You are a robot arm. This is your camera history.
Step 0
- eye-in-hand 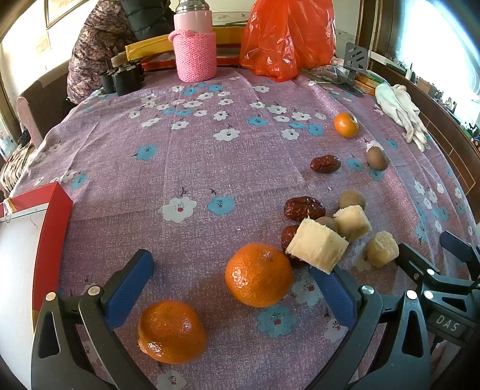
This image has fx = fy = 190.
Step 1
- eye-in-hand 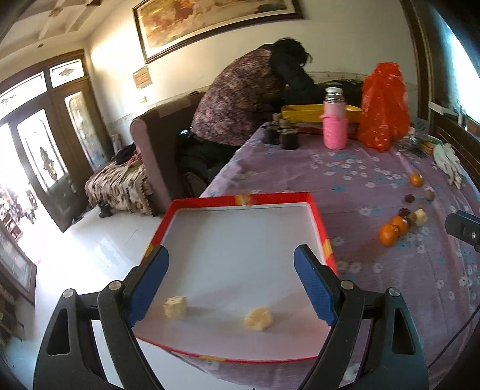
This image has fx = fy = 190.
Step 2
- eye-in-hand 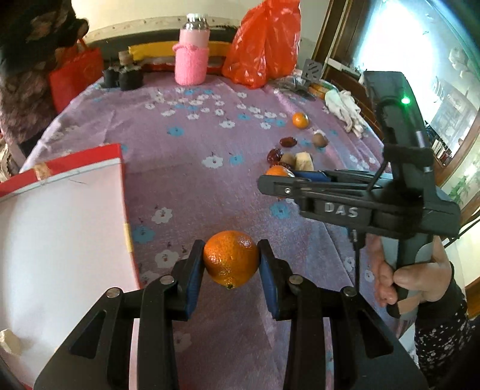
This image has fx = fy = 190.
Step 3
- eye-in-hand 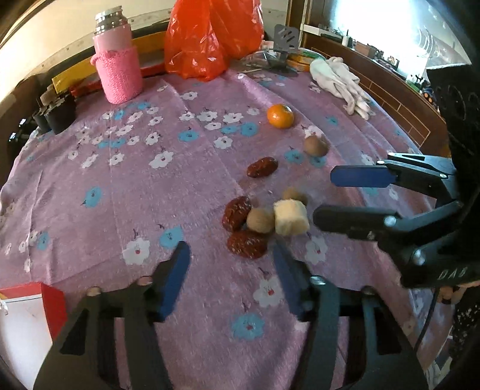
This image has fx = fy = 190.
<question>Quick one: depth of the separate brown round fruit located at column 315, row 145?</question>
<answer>7.1 in</answer>
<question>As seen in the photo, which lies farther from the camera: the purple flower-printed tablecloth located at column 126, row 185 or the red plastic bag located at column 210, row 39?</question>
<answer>the red plastic bag</answer>
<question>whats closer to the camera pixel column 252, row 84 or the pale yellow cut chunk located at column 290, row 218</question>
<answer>the pale yellow cut chunk located at column 290, row 218</answer>
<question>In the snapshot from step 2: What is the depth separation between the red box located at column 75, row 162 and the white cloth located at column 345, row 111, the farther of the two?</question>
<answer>9.5 in</answer>
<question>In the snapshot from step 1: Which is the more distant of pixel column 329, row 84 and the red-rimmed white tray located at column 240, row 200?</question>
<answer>pixel column 329, row 84</answer>
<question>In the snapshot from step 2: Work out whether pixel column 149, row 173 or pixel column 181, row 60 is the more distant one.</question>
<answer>pixel column 181, row 60</answer>
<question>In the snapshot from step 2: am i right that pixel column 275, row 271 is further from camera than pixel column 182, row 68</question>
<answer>no</answer>
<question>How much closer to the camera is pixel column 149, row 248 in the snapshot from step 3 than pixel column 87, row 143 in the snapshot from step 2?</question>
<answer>3.2 in</answer>
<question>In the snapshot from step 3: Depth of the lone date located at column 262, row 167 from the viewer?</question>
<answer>6.6 in</answer>
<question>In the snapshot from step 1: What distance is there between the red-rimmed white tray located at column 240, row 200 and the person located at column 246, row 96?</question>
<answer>25.6 in</answer>
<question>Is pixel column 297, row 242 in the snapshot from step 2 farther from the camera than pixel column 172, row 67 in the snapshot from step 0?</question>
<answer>no</answer>
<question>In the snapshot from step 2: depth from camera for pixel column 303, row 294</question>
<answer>2.5 in</answer>
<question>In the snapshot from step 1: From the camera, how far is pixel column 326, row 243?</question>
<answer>8.6 in</answer>
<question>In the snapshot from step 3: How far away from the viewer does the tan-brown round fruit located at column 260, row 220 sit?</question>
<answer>5.1 in</answer>
